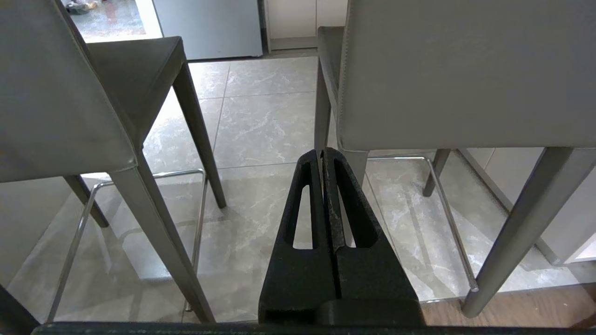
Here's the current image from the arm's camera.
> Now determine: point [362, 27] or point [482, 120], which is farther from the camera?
Point [482, 120].
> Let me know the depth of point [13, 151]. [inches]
13.1 in.
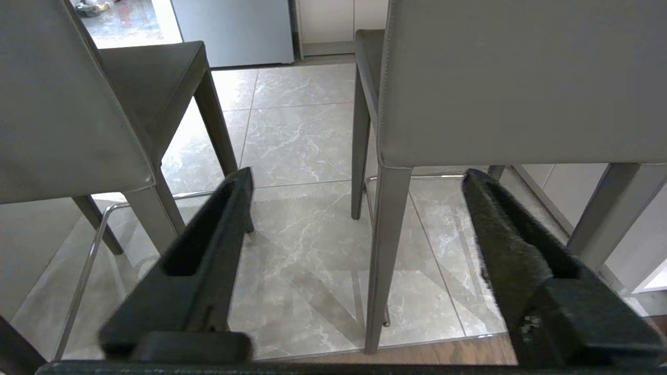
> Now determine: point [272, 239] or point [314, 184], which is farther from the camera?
Point [314, 184].
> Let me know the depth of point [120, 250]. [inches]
36.7 in.
